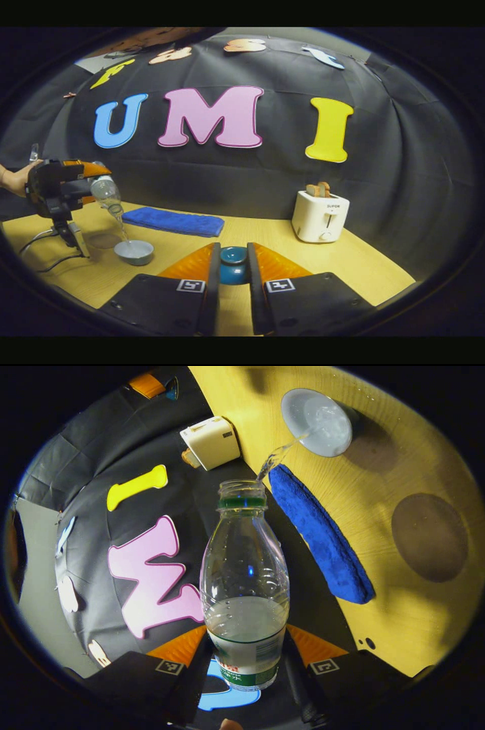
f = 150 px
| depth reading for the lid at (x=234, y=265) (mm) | 107 |
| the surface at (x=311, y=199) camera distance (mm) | 376 |
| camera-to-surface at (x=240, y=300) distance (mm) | 153 |
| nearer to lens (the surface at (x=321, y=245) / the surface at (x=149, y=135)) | surface at (x=321, y=245) |
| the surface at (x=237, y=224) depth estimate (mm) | 498 |
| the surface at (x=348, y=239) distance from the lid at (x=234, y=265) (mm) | 480 |
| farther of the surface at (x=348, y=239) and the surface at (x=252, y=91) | surface at (x=252, y=91) |
